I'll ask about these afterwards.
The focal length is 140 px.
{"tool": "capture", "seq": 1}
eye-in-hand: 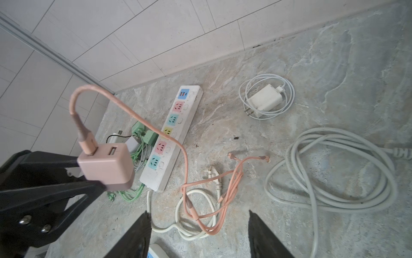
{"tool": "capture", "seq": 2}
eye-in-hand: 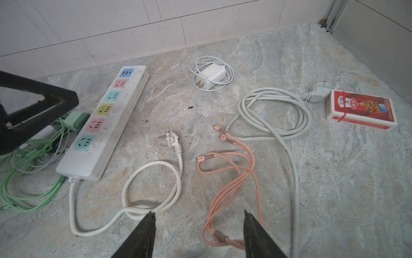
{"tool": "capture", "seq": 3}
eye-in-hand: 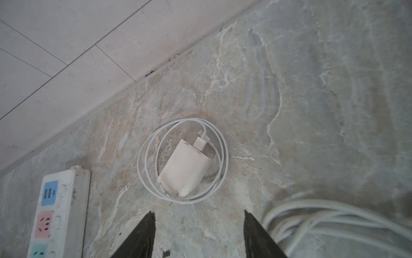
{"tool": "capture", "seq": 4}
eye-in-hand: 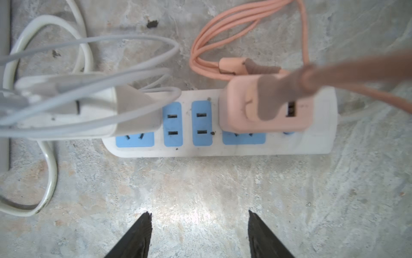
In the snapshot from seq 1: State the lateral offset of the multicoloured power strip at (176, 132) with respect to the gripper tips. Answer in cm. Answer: 5.8 left
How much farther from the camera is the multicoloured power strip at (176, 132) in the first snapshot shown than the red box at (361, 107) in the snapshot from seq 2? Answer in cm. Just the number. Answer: 14.9
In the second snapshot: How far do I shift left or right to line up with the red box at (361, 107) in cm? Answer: 29.2 right
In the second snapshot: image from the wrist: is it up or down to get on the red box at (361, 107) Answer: up
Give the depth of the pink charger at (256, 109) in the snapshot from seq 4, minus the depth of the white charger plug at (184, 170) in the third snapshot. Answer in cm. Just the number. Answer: -10.5
